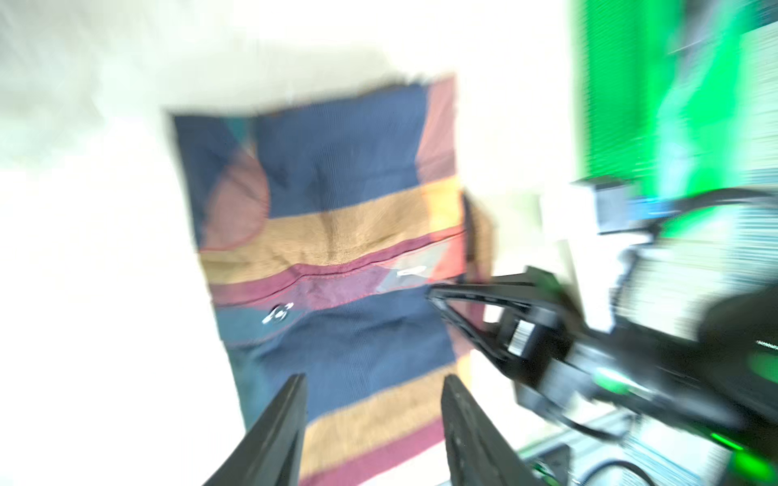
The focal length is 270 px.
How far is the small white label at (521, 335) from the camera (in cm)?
20.6
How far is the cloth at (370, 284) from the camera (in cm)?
22.4
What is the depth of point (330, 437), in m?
0.239
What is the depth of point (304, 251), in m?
0.214
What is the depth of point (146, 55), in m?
0.189
